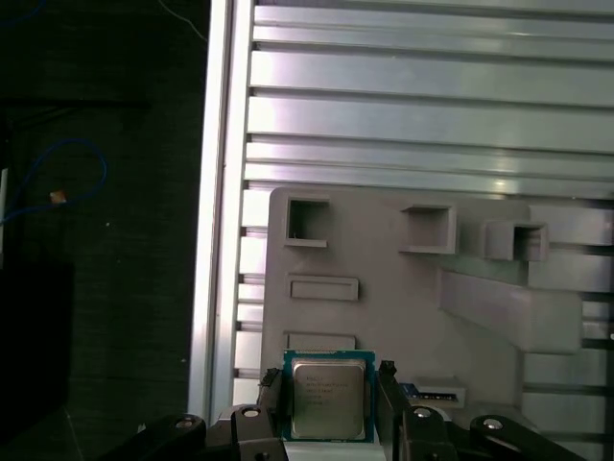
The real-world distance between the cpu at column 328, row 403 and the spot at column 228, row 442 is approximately 5.8 cm.
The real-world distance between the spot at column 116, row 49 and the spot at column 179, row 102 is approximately 27.0 cm.
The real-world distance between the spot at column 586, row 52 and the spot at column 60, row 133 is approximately 135.6 cm.
